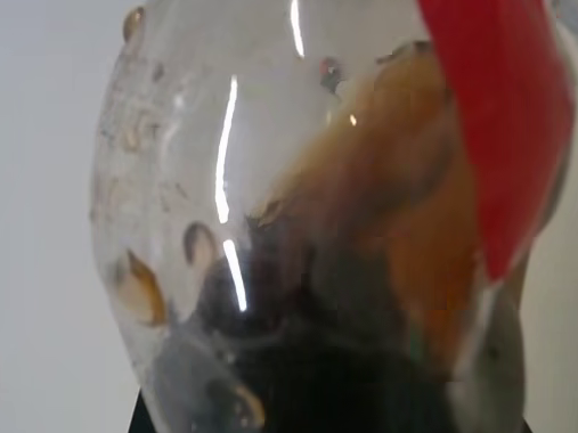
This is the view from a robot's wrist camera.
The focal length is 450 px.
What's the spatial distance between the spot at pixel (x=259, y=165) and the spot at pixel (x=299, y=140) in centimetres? approximately 1.9 centimeters
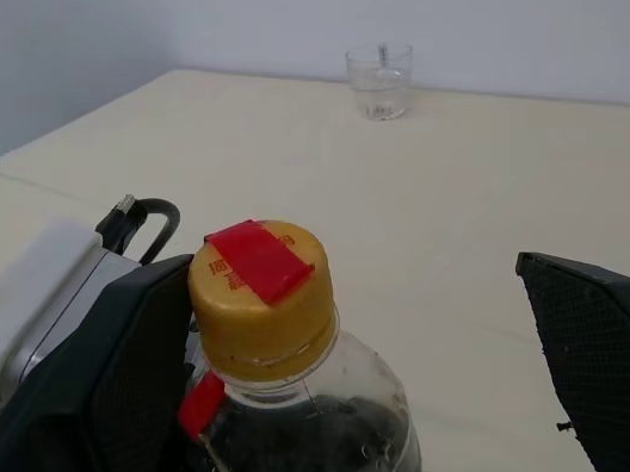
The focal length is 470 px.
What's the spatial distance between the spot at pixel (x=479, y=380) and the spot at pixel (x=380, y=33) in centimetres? approximately 51.7 centimeters
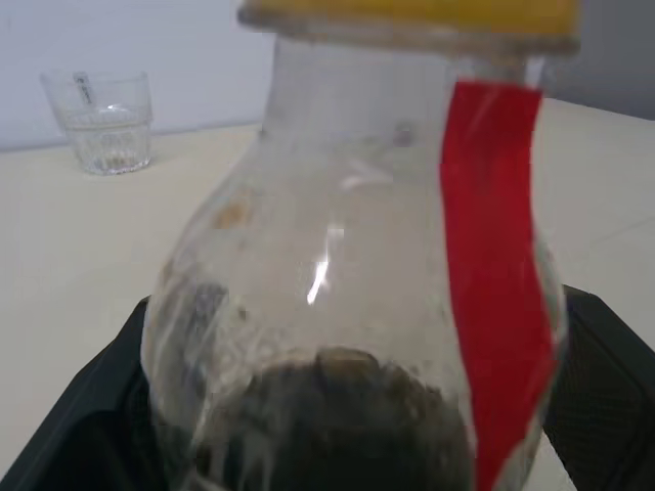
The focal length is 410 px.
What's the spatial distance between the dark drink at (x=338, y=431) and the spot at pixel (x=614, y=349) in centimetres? approximately 4.8 centimeters
